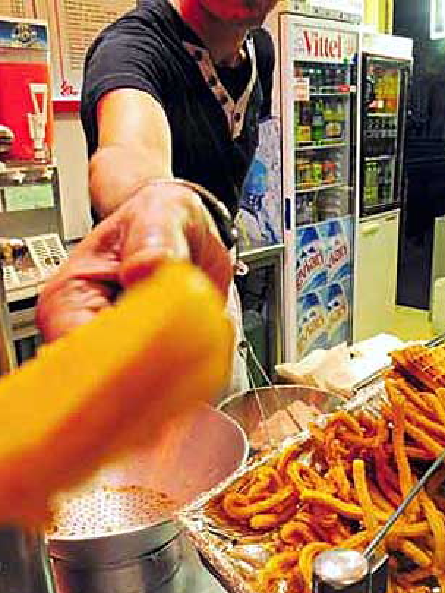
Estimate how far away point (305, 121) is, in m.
3.943
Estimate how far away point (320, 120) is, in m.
4.090
